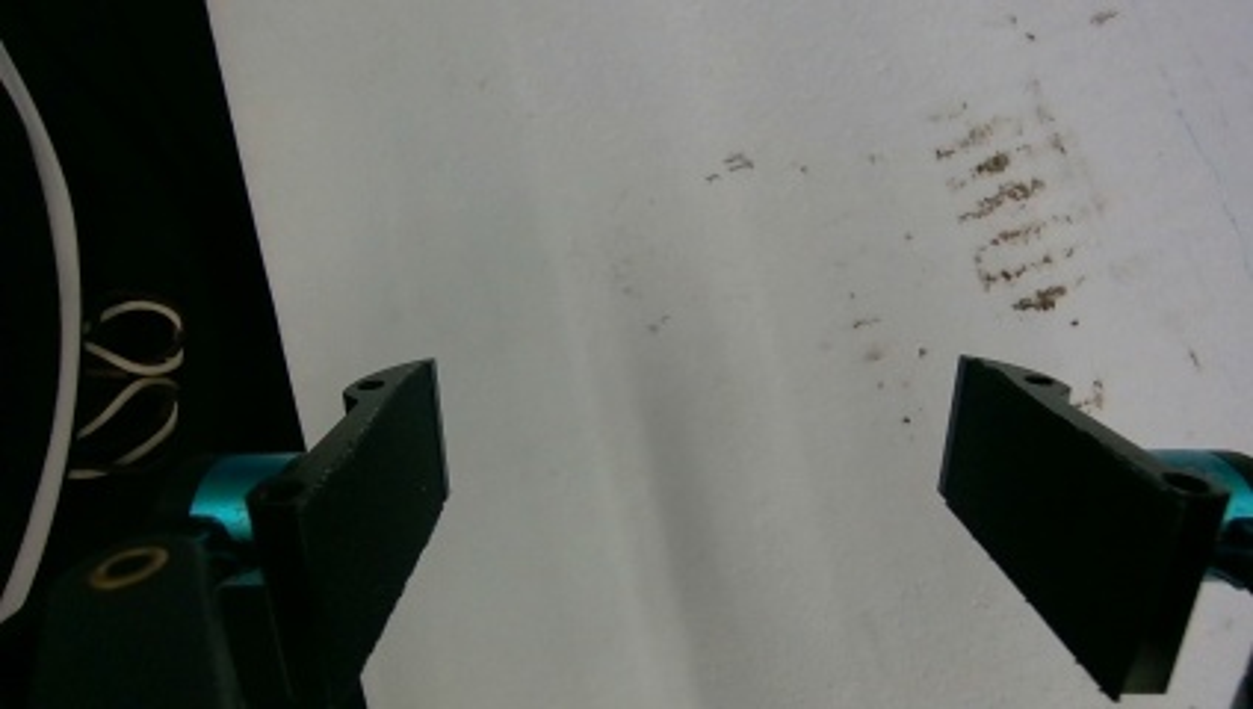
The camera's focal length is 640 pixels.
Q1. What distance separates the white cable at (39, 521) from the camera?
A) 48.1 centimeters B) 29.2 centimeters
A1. B) 29.2 centimeters

